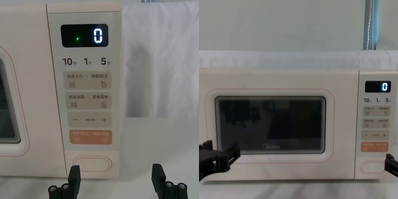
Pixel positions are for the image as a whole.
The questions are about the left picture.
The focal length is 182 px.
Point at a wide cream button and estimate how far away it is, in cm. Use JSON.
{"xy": [92, 163], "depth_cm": 26.7}
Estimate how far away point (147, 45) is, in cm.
52.2
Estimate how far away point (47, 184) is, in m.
0.286
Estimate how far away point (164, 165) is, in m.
0.324
